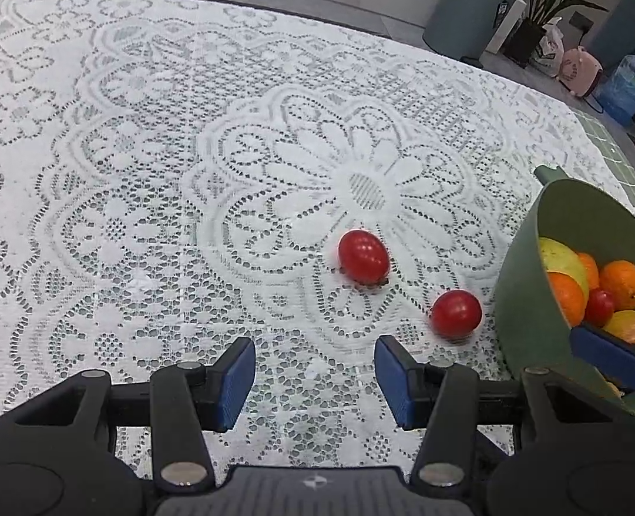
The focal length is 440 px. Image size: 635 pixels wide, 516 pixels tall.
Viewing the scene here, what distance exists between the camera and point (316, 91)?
0.379 metres

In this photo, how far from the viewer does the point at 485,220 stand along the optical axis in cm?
35.4

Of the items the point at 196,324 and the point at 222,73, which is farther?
the point at 222,73

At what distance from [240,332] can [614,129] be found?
2.454 meters

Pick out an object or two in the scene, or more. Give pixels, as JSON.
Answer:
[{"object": "lace tablecloth", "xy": [77, 178]}]

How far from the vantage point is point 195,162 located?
28.7cm

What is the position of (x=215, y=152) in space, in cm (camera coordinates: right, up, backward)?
(-7.2, 7.4, -29.7)

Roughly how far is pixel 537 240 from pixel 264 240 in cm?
16.3

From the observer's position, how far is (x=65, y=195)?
9.38 inches

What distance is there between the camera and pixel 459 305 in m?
0.260

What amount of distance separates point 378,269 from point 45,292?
0.629 feet

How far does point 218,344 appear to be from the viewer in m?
0.224

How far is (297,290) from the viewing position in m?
0.258

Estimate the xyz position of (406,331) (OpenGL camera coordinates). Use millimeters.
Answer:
(55, -46, -266)

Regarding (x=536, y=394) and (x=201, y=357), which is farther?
(x=201, y=357)

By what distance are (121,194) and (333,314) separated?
0.492ft

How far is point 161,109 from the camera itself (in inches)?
12.03

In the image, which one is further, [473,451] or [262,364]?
[262,364]
